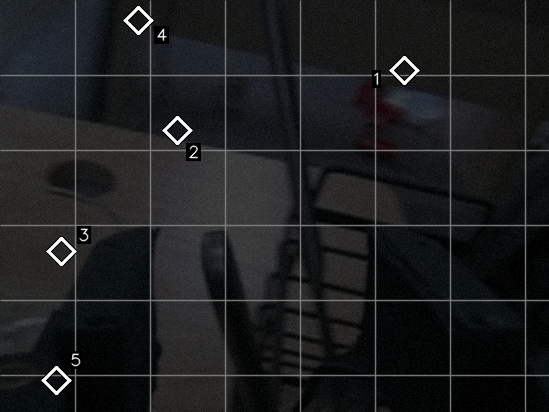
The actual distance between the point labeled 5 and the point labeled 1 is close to one hundred seventy-one centimetres.
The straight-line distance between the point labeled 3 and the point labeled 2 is one hundred sixty-four centimetres.
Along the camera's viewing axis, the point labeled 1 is one hundred sixty-eight centimetres out.
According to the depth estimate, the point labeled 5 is six centimetres from the camera.
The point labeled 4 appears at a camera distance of one hundred fifty-eight centimetres.
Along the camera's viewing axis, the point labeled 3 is twenty-seven centimetres out.
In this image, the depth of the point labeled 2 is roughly one hundred eighty-eight centimetres.
